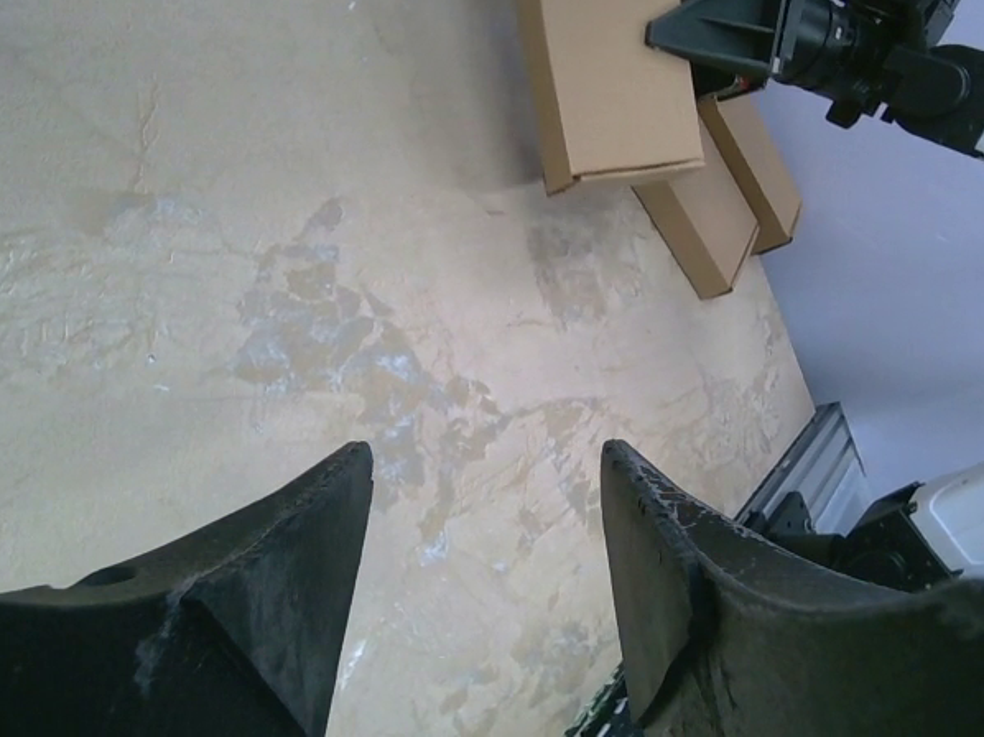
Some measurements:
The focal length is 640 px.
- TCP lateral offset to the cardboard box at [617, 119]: Right by 3 in
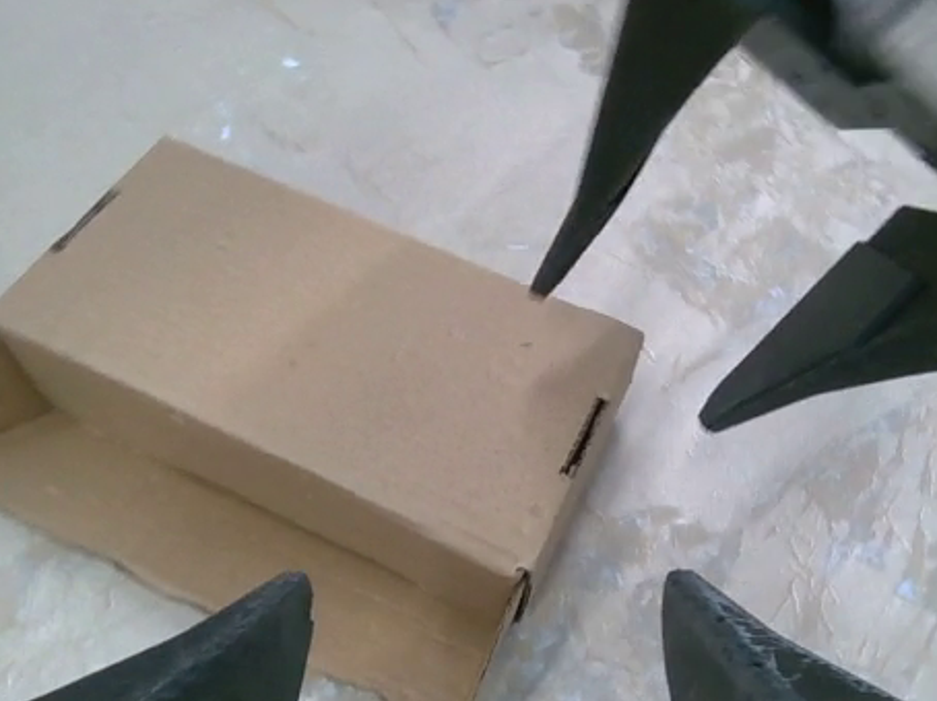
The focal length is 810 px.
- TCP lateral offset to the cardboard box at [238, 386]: Left by 3 in
